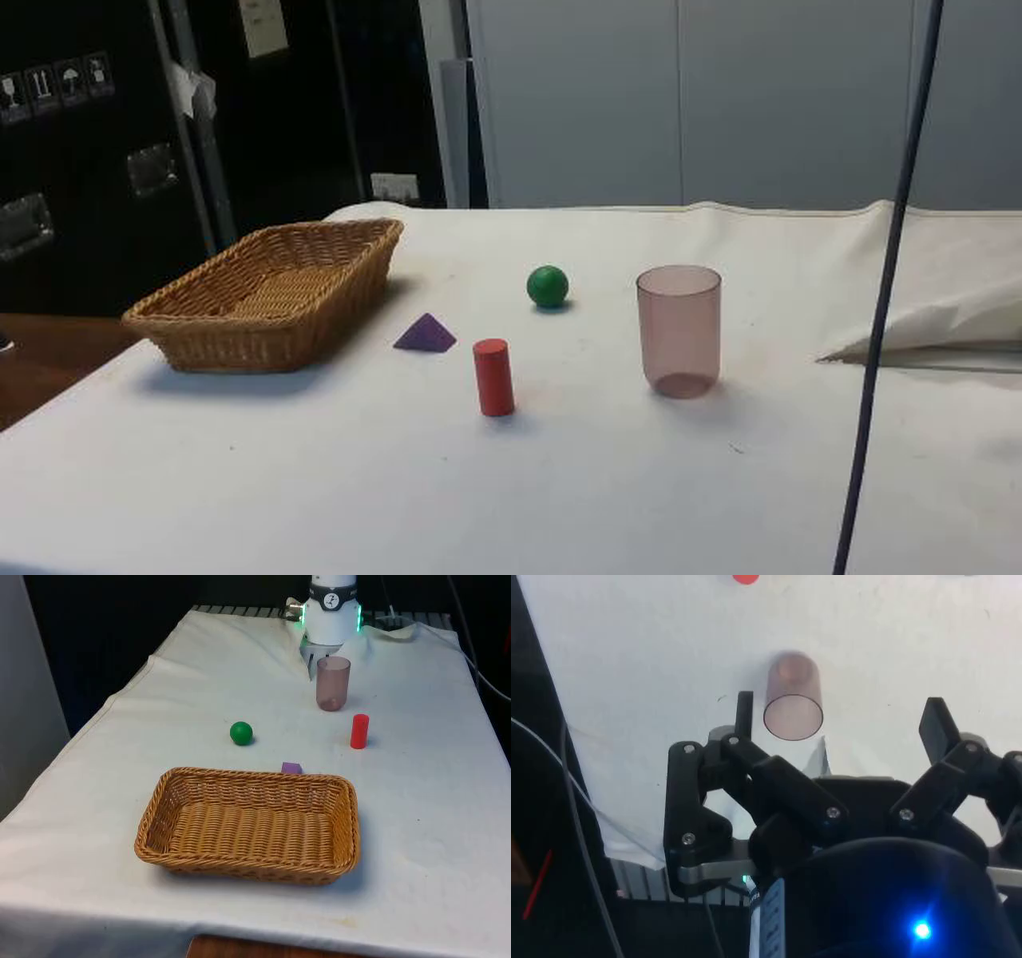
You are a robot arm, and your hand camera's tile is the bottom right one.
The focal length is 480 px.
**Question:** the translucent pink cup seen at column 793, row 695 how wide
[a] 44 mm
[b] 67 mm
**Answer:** b

